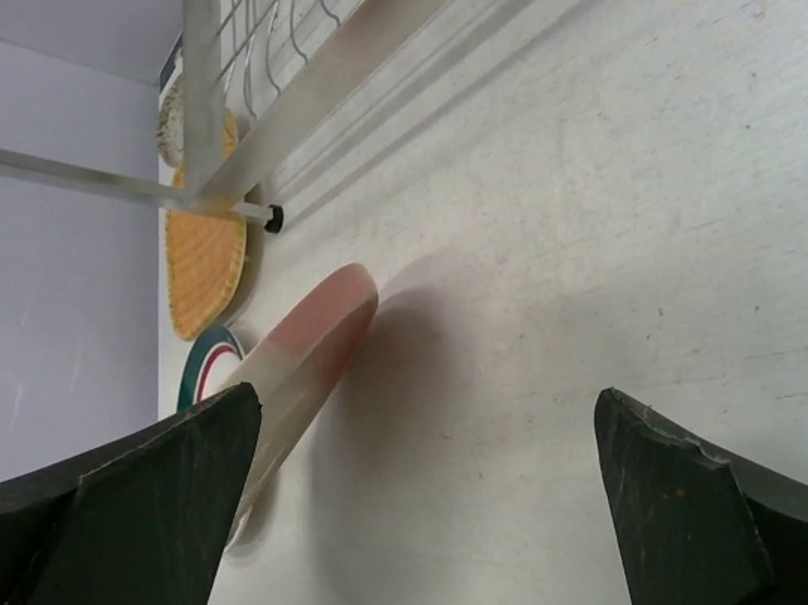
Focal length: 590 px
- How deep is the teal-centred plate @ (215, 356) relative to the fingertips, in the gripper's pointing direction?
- Around 24.5cm to go.
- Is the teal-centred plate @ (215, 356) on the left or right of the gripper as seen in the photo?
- It's left for the teal-centred plate @ (215, 356).
